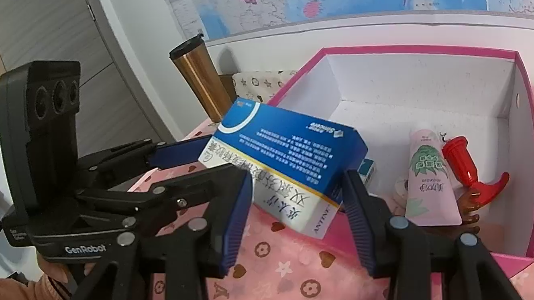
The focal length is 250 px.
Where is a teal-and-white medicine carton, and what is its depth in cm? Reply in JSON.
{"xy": [297, 157], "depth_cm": 13.1}
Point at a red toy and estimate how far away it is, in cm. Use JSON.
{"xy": [457, 157], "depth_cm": 22.4}
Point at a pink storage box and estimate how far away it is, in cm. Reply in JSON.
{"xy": [475, 93], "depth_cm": 26.7}
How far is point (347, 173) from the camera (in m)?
0.112
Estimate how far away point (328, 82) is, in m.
0.397
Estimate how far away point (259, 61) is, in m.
0.560
